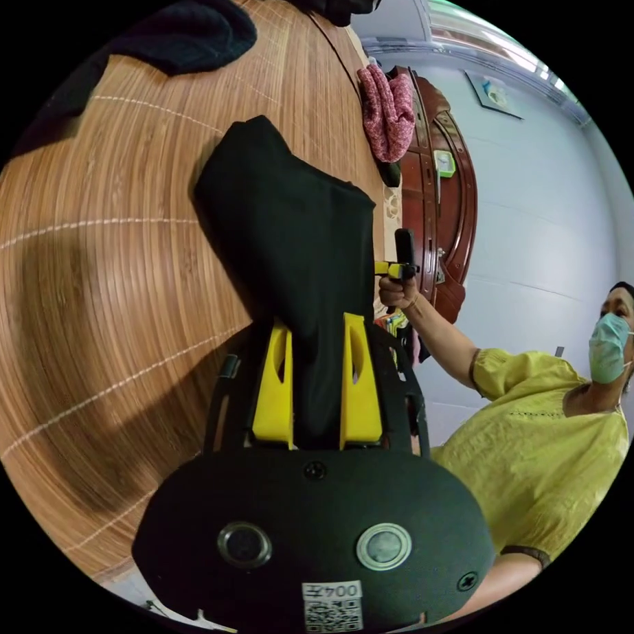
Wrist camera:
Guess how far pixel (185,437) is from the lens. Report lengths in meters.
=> Estimated at 0.115 m.
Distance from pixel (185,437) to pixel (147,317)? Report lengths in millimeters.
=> Straight line: 99 mm.
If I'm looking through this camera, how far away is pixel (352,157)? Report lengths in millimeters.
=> About 441 mm.
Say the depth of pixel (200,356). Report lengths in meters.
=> Close to 0.133 m.
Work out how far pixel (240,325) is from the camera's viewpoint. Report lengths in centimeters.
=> The depth is 17.1 cm.
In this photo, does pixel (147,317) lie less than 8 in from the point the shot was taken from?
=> yes
